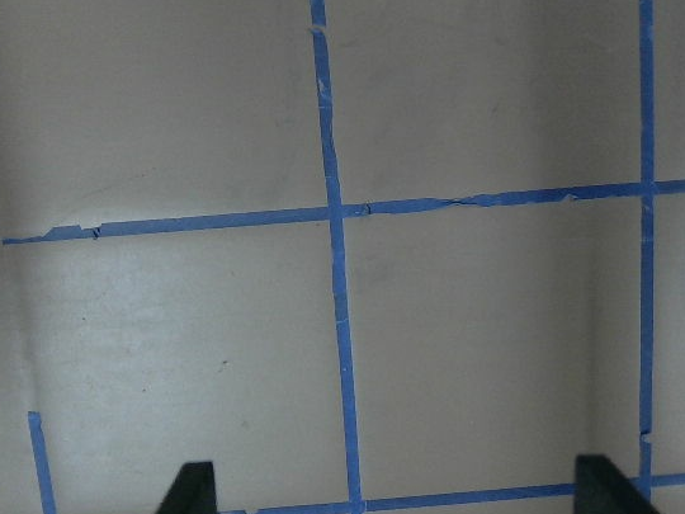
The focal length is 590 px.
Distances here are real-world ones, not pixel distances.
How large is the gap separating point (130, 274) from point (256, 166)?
12.7cm

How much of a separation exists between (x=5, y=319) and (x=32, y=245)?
6.2 cm

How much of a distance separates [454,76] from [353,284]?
6.77 inches

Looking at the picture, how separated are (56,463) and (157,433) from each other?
0.09 meters

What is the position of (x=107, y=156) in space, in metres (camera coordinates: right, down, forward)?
(-0.173, -0.074, 0.434)

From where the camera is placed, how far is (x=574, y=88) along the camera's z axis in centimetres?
43.0

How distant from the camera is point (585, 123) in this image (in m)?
0.43

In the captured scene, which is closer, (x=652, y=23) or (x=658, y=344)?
(x=652, y=23)

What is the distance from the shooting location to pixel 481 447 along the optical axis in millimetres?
472

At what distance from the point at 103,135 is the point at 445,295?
0.28 metres

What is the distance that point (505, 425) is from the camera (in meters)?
0.47

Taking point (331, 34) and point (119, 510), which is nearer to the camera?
point (331, 34)

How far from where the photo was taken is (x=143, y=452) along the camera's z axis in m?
0.47

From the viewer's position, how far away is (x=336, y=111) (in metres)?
0.43

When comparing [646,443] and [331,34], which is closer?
[331,34]

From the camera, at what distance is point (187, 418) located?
0.47m

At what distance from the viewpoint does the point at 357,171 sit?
1.437 ft

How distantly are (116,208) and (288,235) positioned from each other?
5.11 inches

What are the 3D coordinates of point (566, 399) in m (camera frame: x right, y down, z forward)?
(0.179, 0.114, 0.467)

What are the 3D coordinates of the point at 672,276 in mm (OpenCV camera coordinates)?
(258, 15, 452)

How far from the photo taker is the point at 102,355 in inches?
18.03
